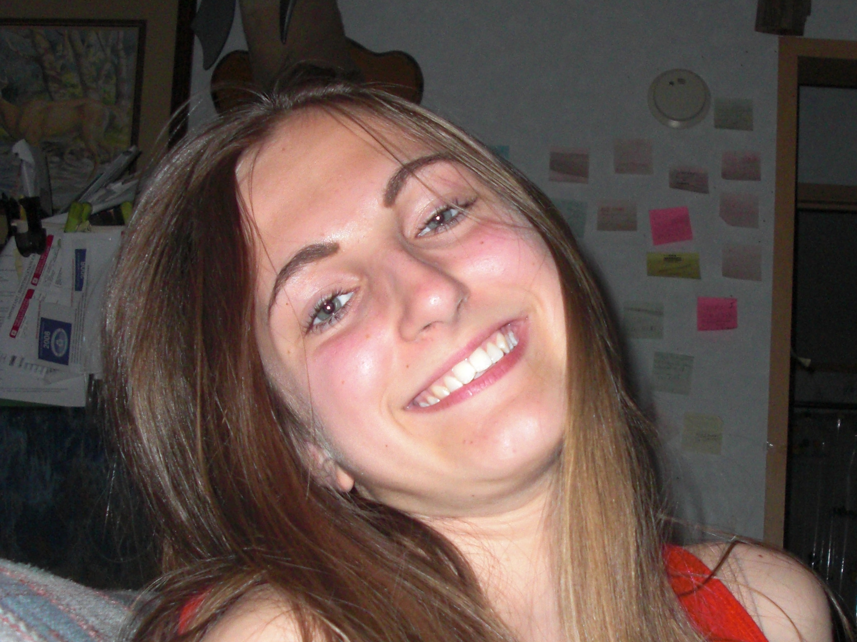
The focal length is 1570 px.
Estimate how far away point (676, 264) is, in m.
3.03
